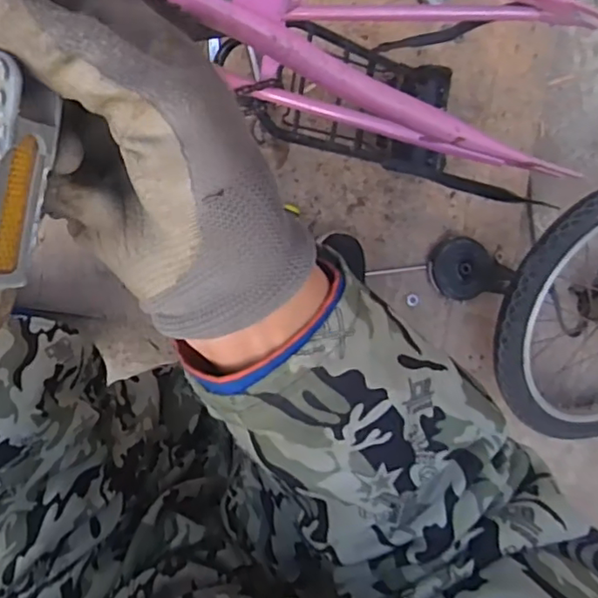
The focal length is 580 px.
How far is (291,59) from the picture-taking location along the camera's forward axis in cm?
36.1

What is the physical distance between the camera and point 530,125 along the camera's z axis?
94.8 centimetres

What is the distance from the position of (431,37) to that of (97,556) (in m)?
0.637

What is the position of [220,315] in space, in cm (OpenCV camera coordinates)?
(-3.0, 0.4, 21.7)

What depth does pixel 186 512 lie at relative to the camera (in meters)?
0.563

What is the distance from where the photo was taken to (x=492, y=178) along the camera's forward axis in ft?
3.144

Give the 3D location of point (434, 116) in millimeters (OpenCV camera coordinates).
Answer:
(95, -136, 414)

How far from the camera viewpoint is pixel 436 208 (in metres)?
0.939

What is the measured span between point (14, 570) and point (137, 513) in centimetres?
11.9

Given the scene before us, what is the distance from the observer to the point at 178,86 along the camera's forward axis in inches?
6.90

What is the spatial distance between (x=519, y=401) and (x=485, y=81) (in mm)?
495

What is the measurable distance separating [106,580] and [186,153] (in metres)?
0.413

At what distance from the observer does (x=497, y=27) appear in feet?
2.916

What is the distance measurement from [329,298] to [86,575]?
354mm

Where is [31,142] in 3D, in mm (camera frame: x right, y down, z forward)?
(-84, -50, 168)

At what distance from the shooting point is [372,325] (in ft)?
0.863

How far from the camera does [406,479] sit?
30.1 centimetres
